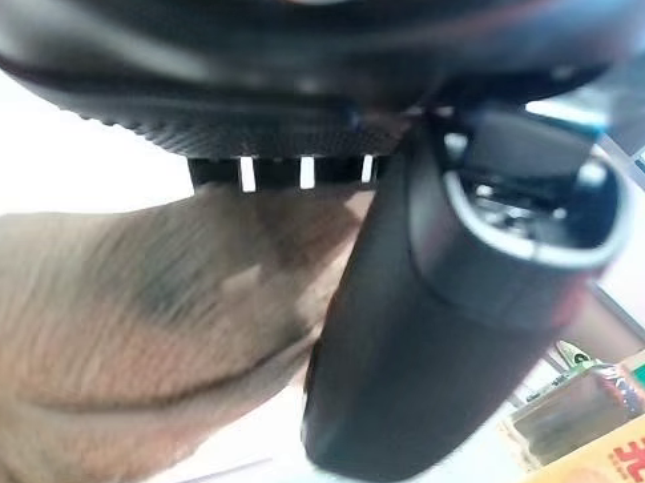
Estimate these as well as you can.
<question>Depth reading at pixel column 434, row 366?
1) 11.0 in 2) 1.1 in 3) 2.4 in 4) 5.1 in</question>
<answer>3</answer>
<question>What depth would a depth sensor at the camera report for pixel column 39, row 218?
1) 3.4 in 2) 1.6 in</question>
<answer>1</answer>
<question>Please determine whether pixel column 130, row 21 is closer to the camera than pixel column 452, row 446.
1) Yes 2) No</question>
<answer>1</answer>
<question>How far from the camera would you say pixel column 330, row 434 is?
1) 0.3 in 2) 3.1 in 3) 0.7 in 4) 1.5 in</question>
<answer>2</answer>
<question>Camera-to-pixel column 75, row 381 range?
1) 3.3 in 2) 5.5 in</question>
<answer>1</answer>
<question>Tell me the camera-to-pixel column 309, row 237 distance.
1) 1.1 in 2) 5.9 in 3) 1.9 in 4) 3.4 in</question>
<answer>4</answer>
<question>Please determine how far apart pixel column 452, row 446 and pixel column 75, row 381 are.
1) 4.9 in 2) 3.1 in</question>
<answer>2</answer>
